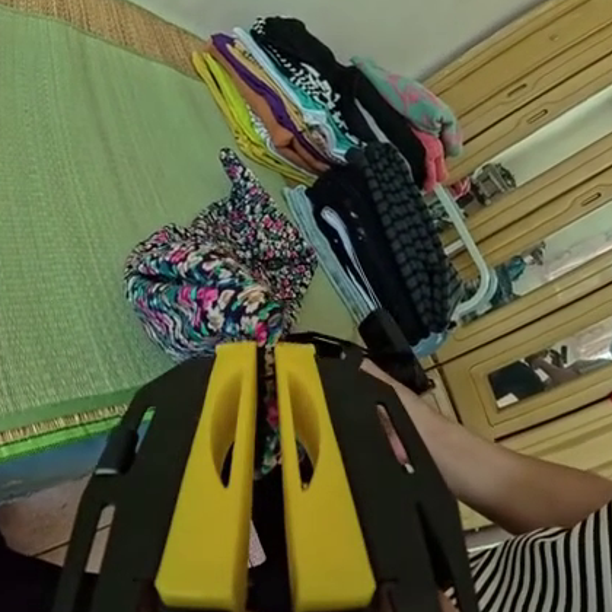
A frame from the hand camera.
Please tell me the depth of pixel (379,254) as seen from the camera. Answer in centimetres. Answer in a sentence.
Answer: From where the picture was taken, pixel (379,254) is about 77.3 centimetres away.
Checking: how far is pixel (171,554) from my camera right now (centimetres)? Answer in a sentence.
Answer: The depth of pixel (171,554) is 6.0 centimetres.
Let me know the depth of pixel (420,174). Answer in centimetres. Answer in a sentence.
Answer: The estimated depth of pixel (420,174) from the camera is 118.3 centimetres.
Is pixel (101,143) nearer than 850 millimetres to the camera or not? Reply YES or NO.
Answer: YES.
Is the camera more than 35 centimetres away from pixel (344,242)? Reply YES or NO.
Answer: YES.
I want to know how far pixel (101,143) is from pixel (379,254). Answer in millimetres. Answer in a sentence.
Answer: As the crow flies, pixel (101,143) to pixel (379,254) is 510 millimetres.
